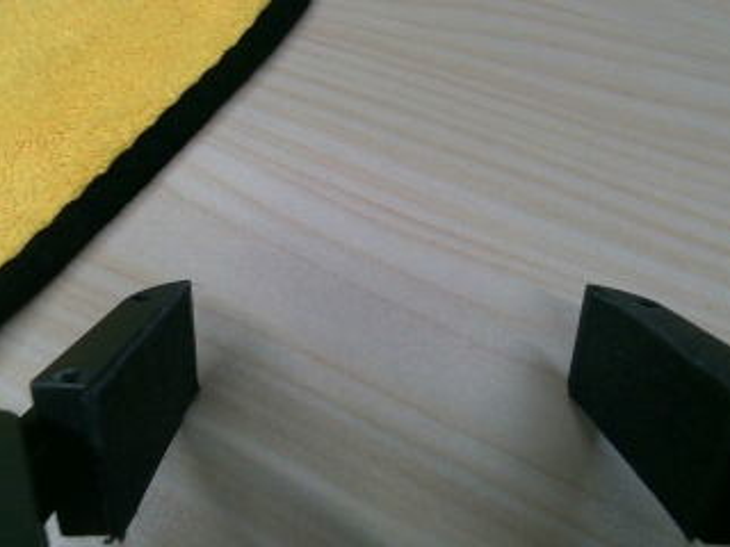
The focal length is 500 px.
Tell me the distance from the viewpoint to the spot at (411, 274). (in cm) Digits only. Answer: 11.7
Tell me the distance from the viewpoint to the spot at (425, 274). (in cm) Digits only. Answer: 11.7
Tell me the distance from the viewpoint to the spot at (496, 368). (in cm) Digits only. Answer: 10.7
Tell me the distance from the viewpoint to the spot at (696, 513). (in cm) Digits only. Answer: 6.5
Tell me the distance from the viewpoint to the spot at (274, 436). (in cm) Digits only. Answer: 9.7
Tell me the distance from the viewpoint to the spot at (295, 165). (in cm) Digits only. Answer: 13.1
